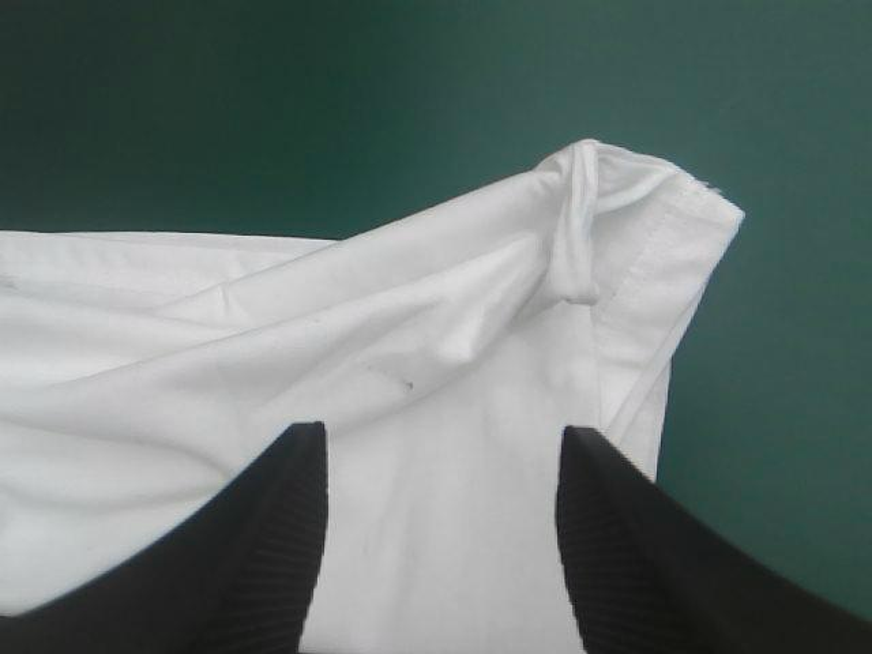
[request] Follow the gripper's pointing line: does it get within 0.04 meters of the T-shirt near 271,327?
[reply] No.
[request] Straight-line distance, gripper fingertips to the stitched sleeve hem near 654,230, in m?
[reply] 0.157 meters.
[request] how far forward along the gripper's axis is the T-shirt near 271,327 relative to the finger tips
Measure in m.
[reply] 0.136 meters.
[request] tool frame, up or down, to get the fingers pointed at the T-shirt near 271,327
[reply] Down.
